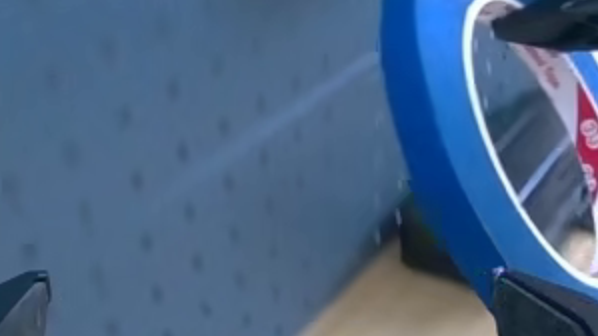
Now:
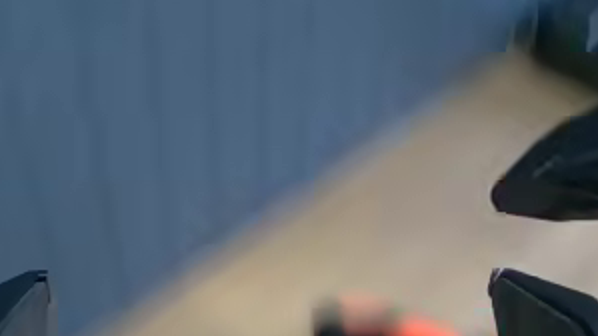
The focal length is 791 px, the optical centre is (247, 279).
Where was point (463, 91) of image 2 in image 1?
[341, 299]
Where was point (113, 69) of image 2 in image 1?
out of view
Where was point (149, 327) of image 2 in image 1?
out of view
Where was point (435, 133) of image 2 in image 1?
out of view
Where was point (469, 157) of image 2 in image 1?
out of view
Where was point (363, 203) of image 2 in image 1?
out of view
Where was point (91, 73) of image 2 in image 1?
out of view
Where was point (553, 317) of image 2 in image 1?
on the gripper
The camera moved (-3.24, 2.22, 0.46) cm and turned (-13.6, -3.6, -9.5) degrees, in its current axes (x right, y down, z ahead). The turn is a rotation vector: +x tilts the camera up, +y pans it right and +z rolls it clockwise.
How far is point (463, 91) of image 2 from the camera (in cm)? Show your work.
Match in image 1: (341, 299)
Lens distortion: small
Without the rotation = (341, 299) rotated by (13.6, 3.6, 9.5) degrees = (405, 129)
Disparity in x = 405 − 463 = -58 px
Pixels from centre = 405 − 247 = 158 px
Depth = (focal length × move right − pixels from centre × move ahead) ÷ disparity = (791 × (-3.24) − 158 × 0.46) ÷ (-58) = (-2562.84 − 72.68) ÷ (-58) = -2635.52 ÷ (-58) = 45.4 cm
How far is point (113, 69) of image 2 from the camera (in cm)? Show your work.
Match in image 1: out of view, so can't triangulate
Depth by eye ≈ 24.8 cm
